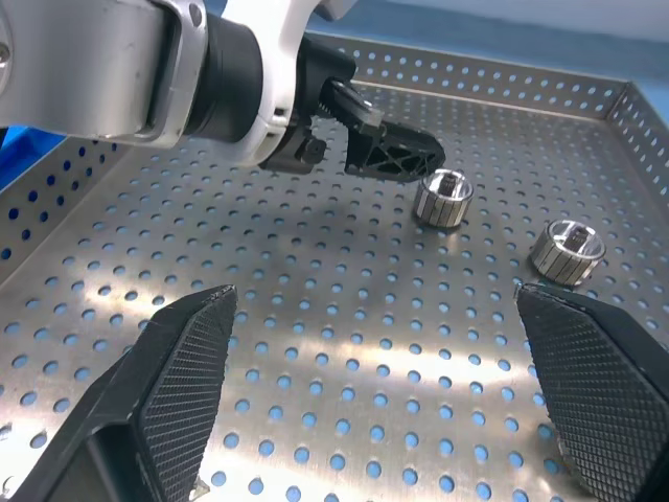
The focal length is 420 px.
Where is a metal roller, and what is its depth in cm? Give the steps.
Location: (568, 250)
Edge pixels: (550, 278), (585, 225)
Apparent size = √((585 − 550)² + (278 − 225)²) = 64 px
Actual size ≈ 4.0 cm
Distance from the camera = focal length × actual size ÷ apparent size = 420 × 4.0 ÷ 64 = 26.2 cm
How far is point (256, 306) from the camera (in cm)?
22.9
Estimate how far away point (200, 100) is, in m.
0.156
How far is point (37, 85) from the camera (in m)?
0.116
